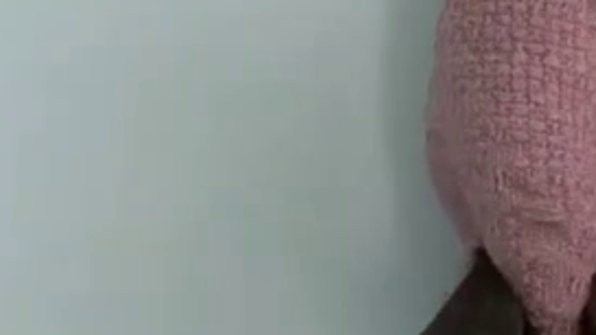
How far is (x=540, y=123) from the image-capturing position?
0.322 feet

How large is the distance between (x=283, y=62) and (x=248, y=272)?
0.119ft

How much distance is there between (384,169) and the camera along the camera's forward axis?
0.395 ft

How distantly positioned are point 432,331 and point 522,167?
32mm

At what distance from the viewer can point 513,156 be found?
97 millimetres

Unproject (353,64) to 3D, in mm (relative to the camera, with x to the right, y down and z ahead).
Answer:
(10, -17, 121)

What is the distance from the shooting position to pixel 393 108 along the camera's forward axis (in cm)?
12.0

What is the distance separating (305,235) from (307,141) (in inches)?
0.63

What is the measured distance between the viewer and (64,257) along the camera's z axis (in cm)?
13.0

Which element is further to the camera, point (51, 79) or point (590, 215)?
point (51, 79)

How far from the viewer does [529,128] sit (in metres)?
0.098

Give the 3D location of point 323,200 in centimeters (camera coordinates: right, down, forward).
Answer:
(0.5, 0.6, 12.2)

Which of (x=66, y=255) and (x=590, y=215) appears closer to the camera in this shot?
(x=590, y=215)

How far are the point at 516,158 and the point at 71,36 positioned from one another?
7.8 cm

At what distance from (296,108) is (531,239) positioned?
0.160 feet

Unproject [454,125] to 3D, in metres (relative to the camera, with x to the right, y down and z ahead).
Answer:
(0.023, -0.006, 0.104)

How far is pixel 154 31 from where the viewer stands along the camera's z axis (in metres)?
0.127

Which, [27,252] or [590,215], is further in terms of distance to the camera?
[27,252]

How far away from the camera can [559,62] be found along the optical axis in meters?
0.100

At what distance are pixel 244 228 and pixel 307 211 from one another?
0.037 feet

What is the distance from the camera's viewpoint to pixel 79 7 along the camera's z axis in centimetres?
12.9
